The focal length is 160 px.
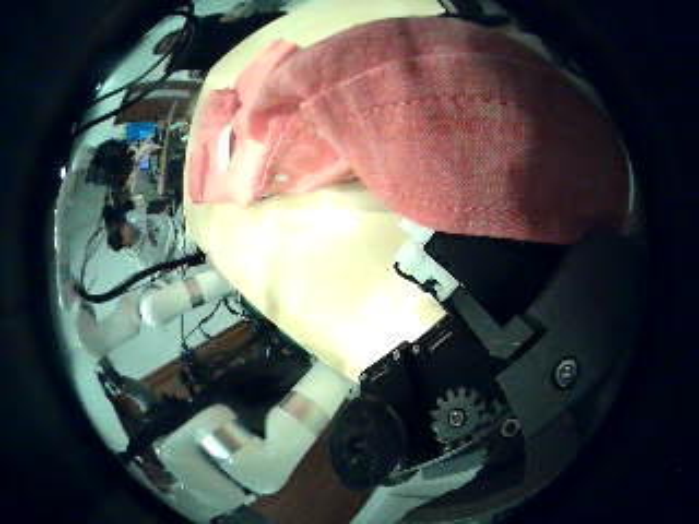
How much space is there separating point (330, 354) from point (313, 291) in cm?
13.2

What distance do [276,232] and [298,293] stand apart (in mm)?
108

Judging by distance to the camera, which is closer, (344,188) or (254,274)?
(344,188)

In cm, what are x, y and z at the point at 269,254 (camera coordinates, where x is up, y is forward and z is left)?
(0.6, 28.0, 13.4)

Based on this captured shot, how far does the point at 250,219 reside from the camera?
28.4 centimetres

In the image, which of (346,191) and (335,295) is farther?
(335,295)

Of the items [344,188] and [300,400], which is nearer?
[344,188]

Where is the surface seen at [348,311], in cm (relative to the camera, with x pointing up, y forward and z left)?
(-7.6, 22.7, -0.6)

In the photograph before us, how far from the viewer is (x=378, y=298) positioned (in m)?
0.199

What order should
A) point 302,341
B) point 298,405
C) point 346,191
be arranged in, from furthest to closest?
1. point 302,341
2. point 298,405
3. point 346,191

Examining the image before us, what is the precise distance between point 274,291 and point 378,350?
219mm

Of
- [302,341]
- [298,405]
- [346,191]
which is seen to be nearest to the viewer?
[346,191]

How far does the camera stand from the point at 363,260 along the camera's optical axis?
0.195 m

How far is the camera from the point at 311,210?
0.212 meters

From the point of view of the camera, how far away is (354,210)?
0.184 metres

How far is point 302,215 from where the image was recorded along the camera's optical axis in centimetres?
22.0

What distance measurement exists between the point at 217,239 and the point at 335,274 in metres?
0.389

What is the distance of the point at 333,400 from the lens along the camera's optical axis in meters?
0.239

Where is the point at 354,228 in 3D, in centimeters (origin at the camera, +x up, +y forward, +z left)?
(3.4, 18.9, -1.3)

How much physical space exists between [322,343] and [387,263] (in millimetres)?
201

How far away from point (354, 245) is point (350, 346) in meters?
0.166

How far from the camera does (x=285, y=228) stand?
244mm

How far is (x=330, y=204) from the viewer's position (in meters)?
0.196
